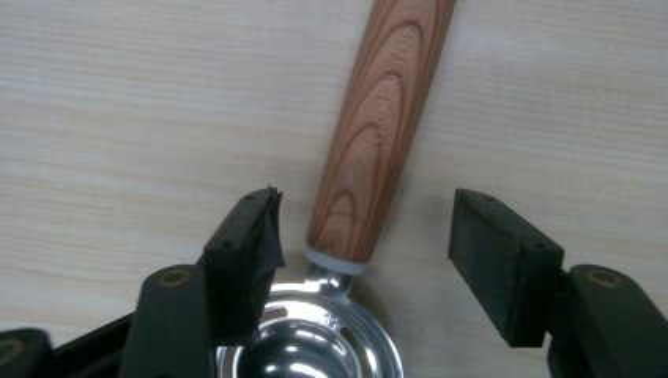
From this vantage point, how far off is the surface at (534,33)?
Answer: 11.2 centimetres.
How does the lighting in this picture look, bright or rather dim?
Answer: Rather dim
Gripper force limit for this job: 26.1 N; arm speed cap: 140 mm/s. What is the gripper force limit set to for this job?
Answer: The gripper force limit is set to 26.1 N.
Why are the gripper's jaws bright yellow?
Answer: They aren't yellow; the gripper's jaws are black.
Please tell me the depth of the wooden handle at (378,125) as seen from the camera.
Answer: 10.5 centimetres.
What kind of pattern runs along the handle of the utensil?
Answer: It has a wood-grain pattern with darker curved lines.
